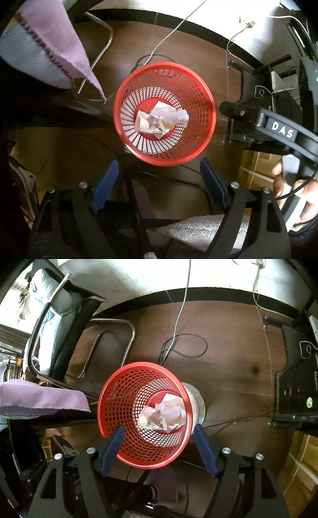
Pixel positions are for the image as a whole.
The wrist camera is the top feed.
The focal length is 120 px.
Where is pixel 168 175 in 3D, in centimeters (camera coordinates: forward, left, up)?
(66.1, -5.3, -27.0)

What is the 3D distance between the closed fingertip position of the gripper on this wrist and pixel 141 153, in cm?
10.0

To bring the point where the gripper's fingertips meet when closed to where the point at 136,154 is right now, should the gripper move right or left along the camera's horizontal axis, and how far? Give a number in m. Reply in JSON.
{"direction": "left", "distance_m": 0.041}

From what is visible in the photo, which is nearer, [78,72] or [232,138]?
[78,72]

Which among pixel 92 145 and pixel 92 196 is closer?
pixel 92 196

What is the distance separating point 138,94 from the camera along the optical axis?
0.32 metres

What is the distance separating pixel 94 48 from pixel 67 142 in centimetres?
61.2

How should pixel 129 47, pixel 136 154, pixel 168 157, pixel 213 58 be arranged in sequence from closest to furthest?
pixel 136 154 < pixel 168 157 < pixel 129 47 < pixel 213 58

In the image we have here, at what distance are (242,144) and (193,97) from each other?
685 millimetres

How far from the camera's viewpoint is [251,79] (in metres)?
0.72

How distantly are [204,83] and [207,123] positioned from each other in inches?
3.44

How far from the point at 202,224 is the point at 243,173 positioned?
0.82 m

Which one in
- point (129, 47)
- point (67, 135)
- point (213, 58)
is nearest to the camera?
point (67, 135)

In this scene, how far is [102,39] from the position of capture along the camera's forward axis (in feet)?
1.96

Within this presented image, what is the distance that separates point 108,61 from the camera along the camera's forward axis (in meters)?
0.60

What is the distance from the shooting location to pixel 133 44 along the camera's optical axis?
0.63 m

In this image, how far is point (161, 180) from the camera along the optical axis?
0.65 metres

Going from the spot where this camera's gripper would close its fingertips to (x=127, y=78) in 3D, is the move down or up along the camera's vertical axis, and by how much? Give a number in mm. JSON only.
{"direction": "up", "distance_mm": 127}

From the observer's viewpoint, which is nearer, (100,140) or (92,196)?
(92,196)

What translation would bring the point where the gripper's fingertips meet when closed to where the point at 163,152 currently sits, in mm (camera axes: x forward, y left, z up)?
(166, -10, -25)

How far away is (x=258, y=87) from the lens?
0.73 m

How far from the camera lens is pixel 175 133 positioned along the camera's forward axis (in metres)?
0.38

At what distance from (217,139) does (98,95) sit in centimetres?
75.5

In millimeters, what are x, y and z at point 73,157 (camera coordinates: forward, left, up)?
(571, 504, -175)

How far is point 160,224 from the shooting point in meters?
0.22

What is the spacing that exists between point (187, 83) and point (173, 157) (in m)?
0.17

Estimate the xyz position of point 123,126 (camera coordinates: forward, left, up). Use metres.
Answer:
(0.244, 0.073, 0.003)
